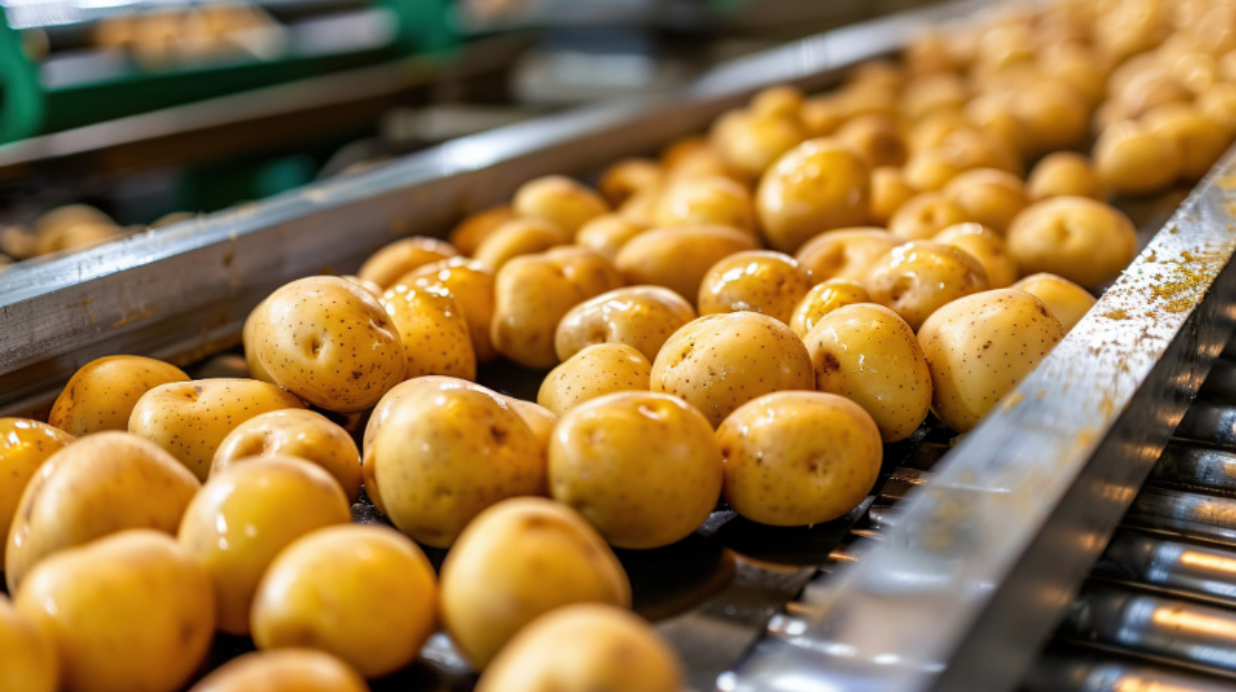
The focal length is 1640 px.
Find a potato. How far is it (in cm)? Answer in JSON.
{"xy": [522, 573], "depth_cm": 53.7}
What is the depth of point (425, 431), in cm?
61.7
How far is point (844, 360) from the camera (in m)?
0.718
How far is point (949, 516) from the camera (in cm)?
54.6
